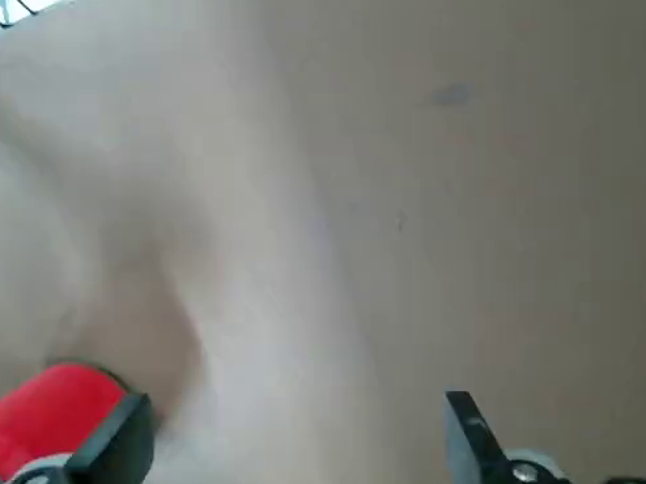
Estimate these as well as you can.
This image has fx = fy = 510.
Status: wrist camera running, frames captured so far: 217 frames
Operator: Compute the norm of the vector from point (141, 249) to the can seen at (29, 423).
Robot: 22.9 centimeters
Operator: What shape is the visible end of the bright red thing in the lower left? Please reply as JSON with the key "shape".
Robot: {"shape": "rounded"}
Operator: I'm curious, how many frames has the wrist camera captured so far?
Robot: The wrist camera has captured 217 frames so far.
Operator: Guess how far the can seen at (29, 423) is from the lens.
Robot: 56.7 centimeters
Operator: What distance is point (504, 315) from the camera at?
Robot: 57.8 centimeters
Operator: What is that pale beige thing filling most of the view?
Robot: It's a plain, smooth-looking surface with a few faint marks, though it's not clear what it belongs to.
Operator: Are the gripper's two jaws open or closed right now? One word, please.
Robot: Open
